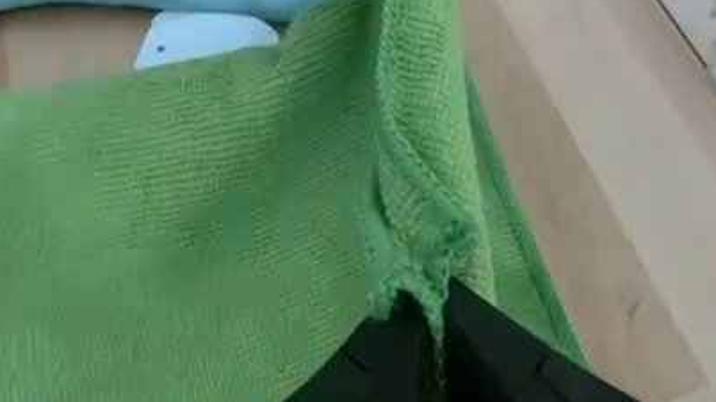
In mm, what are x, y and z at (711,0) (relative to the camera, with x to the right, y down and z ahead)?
(153, -87, 245)

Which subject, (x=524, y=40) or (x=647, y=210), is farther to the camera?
(x=524, y=40)

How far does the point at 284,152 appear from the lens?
17.7 cm

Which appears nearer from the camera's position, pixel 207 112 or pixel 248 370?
pixel 248 370

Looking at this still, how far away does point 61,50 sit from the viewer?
0.209 metres

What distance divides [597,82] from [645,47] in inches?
1.20

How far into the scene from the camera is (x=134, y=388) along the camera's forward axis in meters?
0.154

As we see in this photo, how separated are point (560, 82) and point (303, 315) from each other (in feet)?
0.436

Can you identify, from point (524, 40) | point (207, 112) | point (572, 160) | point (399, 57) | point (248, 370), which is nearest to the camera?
point (399, 57)

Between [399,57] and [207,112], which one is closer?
[399,57]

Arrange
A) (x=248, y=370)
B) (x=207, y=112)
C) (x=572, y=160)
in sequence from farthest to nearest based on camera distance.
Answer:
(x=572, y=160), (x=207, y=112), (x=248, y=370)

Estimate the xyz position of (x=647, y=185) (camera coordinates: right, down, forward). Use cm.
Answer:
(10.2, -0.5, 20.1)

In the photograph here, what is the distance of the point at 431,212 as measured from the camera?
109mm

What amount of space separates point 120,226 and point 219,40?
0.077 meters

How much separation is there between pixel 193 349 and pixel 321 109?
79 mm

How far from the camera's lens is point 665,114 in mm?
215

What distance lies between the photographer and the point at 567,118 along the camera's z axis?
0.694 feet

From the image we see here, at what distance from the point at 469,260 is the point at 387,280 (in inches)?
0.73

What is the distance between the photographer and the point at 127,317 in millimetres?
164

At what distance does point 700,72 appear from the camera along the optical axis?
226 millimetres

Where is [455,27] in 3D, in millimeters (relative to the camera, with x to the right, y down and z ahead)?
(23, -41, 135)

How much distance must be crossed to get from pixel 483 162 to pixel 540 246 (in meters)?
0.034

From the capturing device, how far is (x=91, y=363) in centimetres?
15.7
